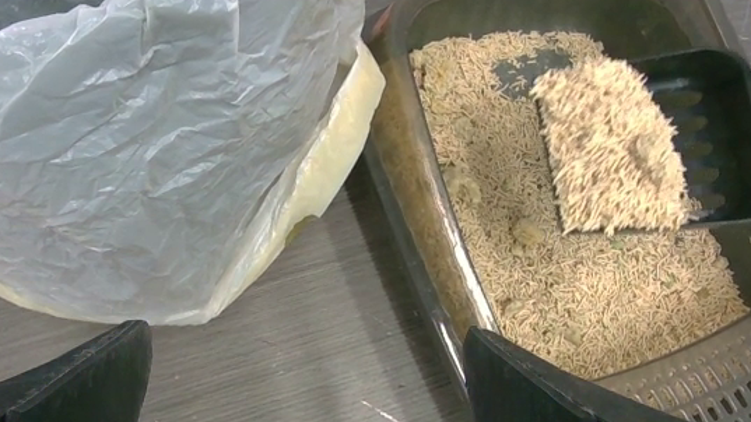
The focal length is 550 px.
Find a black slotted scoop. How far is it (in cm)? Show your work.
Pixel: (702, 88)
Edges: (688, 50), (723, 224)
Size in the image = √((723 − 688)² + (224 − 50)²) = 177 px
Real size ≈ 9.7 cm
Distance = focal length × real size / size in the image = 550 × 9.7 / 177 = 30.1 cm
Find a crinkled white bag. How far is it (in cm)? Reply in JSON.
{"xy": [112, 161], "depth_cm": 15.8}
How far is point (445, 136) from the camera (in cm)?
40.2
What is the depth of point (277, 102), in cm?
18.6
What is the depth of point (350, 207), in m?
0.41
